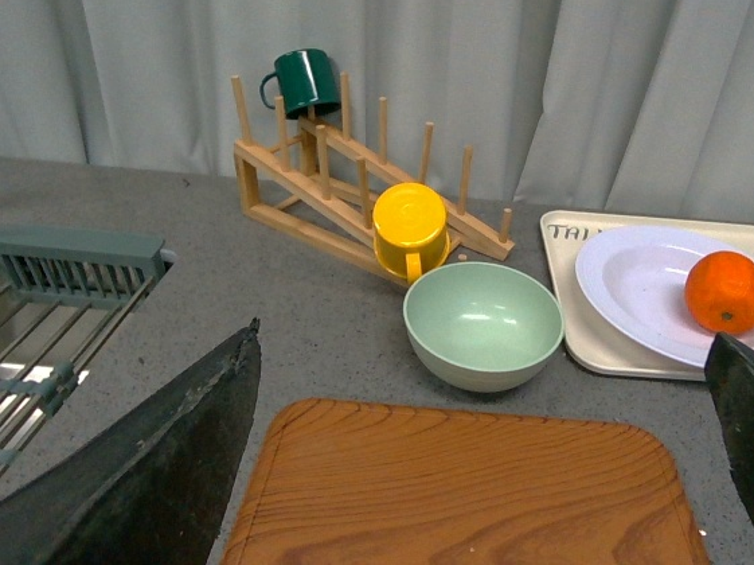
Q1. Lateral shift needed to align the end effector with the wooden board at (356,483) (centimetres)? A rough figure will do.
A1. left by 6

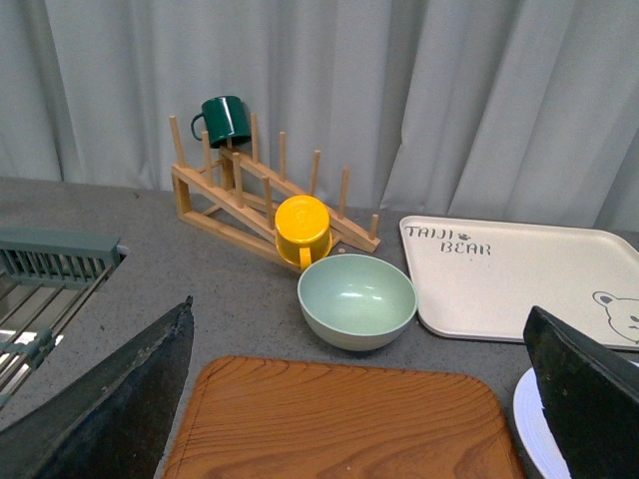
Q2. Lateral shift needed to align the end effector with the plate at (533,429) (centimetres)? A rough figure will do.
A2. right by 18

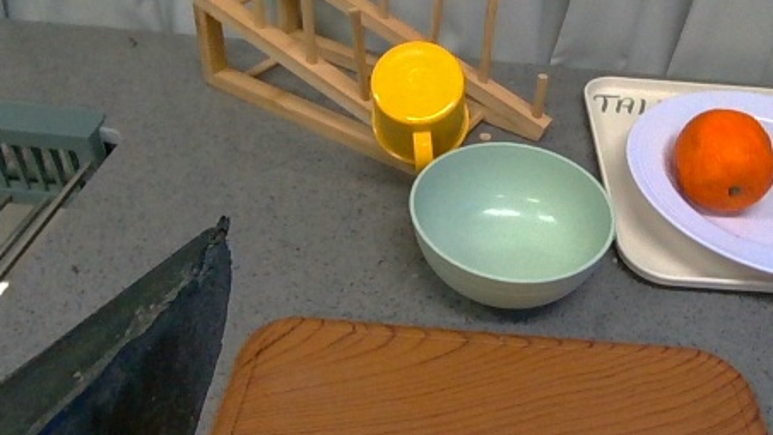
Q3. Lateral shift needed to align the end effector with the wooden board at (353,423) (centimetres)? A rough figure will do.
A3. left by 6

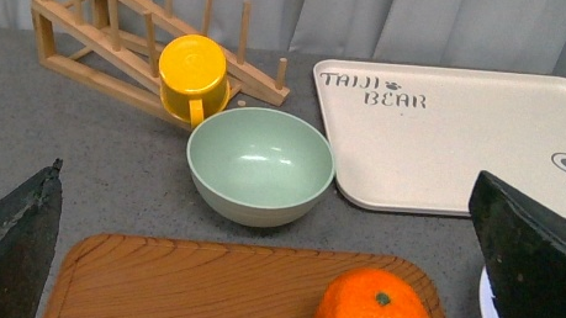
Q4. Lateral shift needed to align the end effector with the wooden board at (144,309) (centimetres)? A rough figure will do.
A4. left by 6

